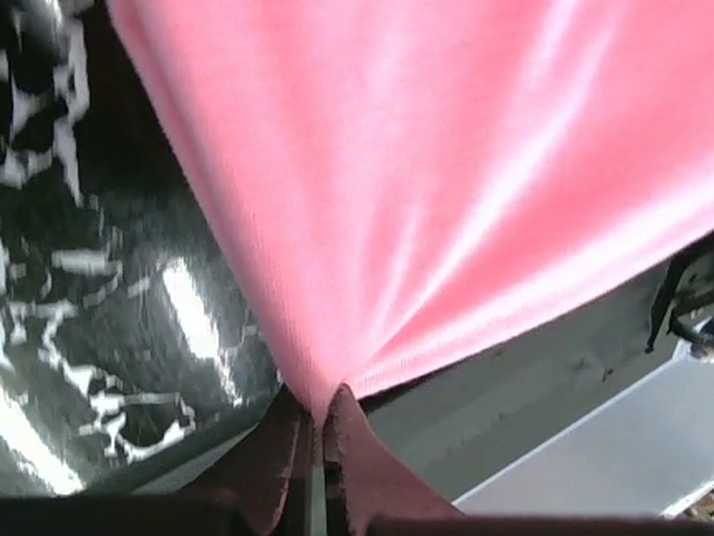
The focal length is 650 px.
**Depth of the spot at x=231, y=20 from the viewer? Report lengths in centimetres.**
Somewhere near 11.4 cm.

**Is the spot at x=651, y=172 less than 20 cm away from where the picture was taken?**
yes

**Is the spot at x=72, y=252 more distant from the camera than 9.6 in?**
no

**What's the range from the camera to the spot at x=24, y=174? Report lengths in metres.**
About 0.131 m.

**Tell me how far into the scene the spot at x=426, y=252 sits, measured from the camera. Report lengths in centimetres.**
14.4 cm.

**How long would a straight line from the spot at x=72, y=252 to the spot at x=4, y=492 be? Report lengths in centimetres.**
About 8.1 cm.

